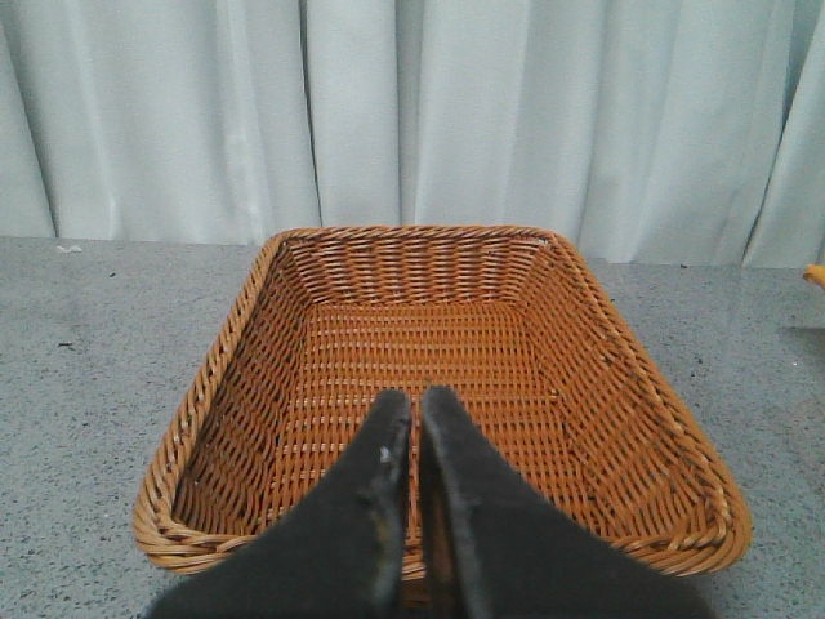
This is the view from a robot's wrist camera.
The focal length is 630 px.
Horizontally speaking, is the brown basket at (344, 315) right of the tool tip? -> No.
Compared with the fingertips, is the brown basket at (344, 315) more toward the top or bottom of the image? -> Top.
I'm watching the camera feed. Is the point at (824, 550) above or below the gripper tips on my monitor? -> Below.
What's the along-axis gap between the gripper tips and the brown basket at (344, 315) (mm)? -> 363mm.
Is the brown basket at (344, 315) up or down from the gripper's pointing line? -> Down.
